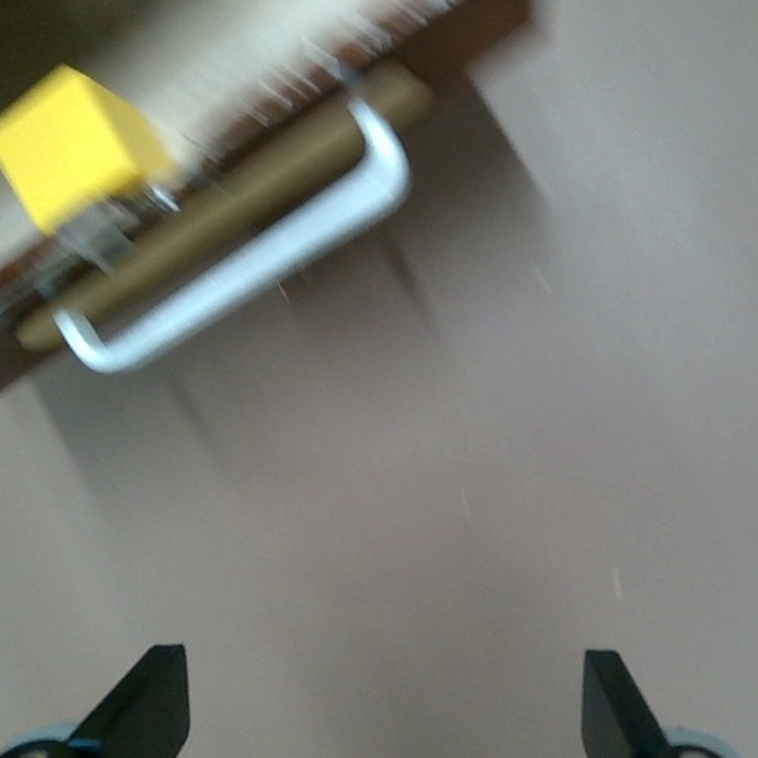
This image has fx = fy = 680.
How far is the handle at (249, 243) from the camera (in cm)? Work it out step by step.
True size ≈ 17.9 cm
Opposite edges: (86, 364), (396, 136)
Apparent size = √((396 - 86)² + (364 - 136)²) = 385 px
Depth = focal length · true size / apparent size = 680 · 17.9 / 385 = 31.6 cm
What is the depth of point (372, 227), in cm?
42.3
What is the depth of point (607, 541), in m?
0.407
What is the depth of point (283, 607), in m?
0.444
